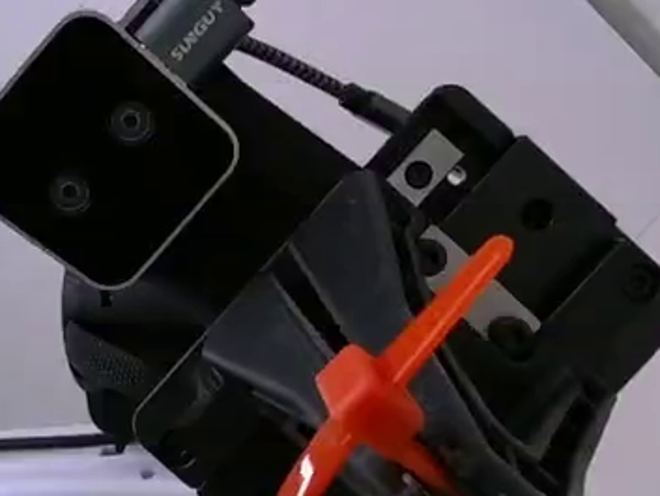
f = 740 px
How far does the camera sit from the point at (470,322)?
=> About 13.8 centimetres.
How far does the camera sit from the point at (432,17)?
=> About 77.1 centimetres.
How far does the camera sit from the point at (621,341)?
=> About 14.4 centimetres.
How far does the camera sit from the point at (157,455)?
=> About 14.6 centimetres.
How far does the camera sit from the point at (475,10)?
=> About 77.5 centimetres.
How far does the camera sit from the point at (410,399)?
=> About 7.5 centimetres.
